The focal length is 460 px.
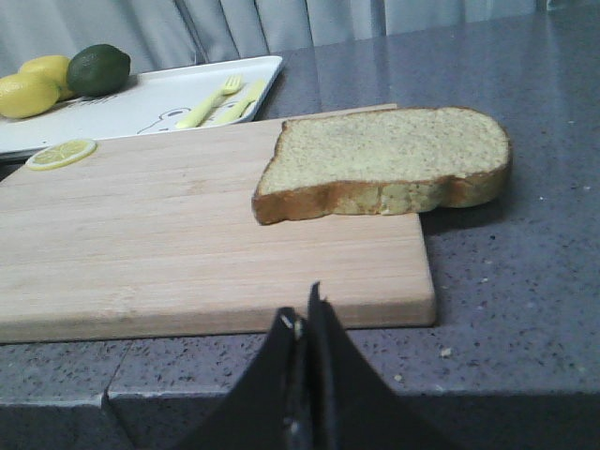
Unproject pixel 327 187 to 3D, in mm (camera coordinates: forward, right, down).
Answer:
(255, 17, -14)

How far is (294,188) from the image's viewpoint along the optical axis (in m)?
0.255

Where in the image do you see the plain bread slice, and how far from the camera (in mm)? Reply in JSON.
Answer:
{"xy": [384, 158], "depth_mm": 270}

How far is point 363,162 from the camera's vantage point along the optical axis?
0.890 feet

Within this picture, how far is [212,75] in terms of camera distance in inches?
25.70

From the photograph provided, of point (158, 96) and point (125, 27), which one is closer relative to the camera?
point (158, 96)

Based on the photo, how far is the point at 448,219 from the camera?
10.48 inches

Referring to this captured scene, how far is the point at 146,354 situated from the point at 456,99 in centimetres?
34.9

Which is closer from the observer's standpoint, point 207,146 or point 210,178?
point 210,178

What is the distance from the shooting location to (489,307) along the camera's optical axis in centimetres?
20.2

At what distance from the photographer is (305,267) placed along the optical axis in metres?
0.222

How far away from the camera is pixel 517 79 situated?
445mm

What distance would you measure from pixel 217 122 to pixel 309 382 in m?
0.388

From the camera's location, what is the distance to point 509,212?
261mm

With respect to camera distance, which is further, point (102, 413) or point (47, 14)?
point (47, 14)

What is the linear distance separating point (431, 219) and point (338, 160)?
0.065m

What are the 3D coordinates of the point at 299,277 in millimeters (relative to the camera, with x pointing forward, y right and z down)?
(216, 1, 30)

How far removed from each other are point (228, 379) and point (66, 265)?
0.129 m
